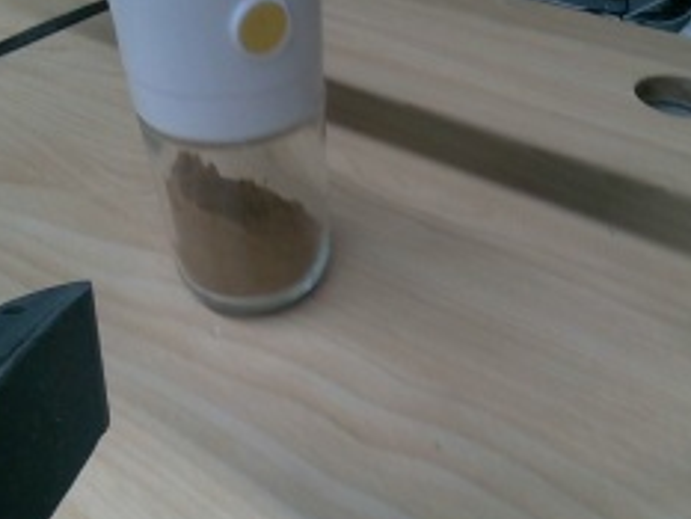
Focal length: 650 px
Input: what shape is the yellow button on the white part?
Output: it's round, like a small circle.
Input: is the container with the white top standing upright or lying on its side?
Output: standing upright
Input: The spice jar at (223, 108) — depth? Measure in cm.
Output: 18 centimetres
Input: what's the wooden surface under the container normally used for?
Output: putting things on or working at
